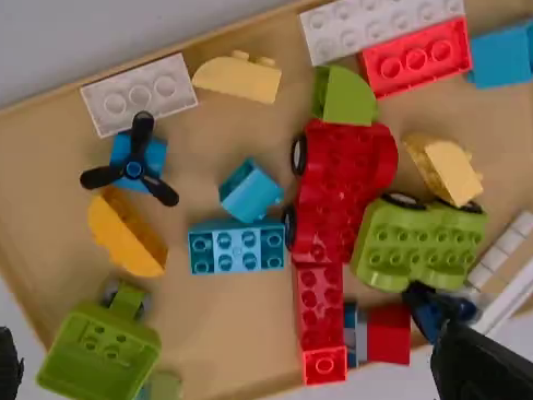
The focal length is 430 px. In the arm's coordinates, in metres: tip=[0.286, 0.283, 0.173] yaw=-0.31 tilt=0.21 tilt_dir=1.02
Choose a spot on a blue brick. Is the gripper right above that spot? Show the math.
Blue brick: pixel (236, 247)
Where the gripper would land: (209, 169)
Offset right in the image: about 0.017 m
Offset up in the image: about -0.049 m
Image right, in the arm's axes = (cos(yaw), sin(yaw)) = (cos(-0.31), sin(-0.31)) = (0.952, -0.305)
Image up, in the arm's axes = (-sin(yaw), cos(yaw)) = (0.305, 0.952)
Move = offset right * image right + offset up * image up = 0.017 * (0.952, -0.305) + (-0.049) * (0.305, 0.952) = (0.001, -0.052) m
New position = tip + move = (0.286, 0.283) + (0.001, -0.052) = (0.287, 0.231) m
Length of the move = sqrt(0.001^2 + (-0.052)^2) = 0.052 m
Lined up (within 0.02 m)? 0.052 >= 0.02, so no
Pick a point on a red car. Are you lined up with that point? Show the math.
Red car: pixel (340, 189)
Where the gripper would land: (209, 169)
Offset right in the image: about 0.082 m
Offset up in the image: about -0.009 m
Image right, in the arm's axes = (cos(yaw), sin(yaw)) = (cos(-0.31), sin(-0.31)) = (0.952, -0.305)
Image up, in the arm's axes = (-sin(yaw), cos(yaw)) = (0.305, 0.952)
Move = offset right * image right + offset up * image up = 0.082 * (0.952, -0.305) + (-0.009) * (0.305, 0.952) = (0.075, -0.034) m
New position = tip + move = (0.286, 0.283) + (0.075, -0.034) = (0.361, 0.249) m
Length of the move = sqrt(0.075^2 + (-0.034)^2) = 0.082 m
Lined up (within 0.02 m)? 0.082 >= 0.02, so no
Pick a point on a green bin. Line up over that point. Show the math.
Green bin: pixel (99, 355)
Where the gripper would land: (209, 169)
Offset right in the image: about -0.080 m
Offset up in the image: about -0.130 m
Image right, in the arm's axes = (cos(yaw), sin(yaw)) = (cos(-0.31), sin(-0.31)) = (0.952, -0.305)
Image up, in the arm's axes = (-sin(yaw), cos(yaw)) = (0.305, 0.952)
Move = offset right * image right + offset up * image up = -0.080 * (0.952, -0.305) + (-0.130) * (0.305, 0.952) = (-0.116, -0.099) m
New position = tip + move = (0.286, 0.283) + (-0.116, -0.099) = (0.170, 0.184) m
Length of the move = sqrt((-0.116)^2 + (-0.099)^2) = 0.153 m
Lined up already (within 0.02 m)? 0.153 >= 0.02, so no
